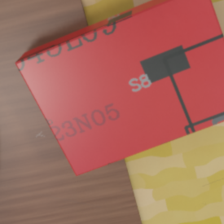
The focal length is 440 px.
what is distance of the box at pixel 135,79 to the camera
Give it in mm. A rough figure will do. Approximately 212 millimetres.
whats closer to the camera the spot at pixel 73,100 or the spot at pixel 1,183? The spot at pixel 73,100.
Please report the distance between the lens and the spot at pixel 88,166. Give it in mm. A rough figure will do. Approximately 233 millimetres.
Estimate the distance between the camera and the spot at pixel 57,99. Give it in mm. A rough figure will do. Approximately 219 millimetres.
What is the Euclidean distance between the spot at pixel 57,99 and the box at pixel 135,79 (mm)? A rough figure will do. Approximately 40 millimetres.
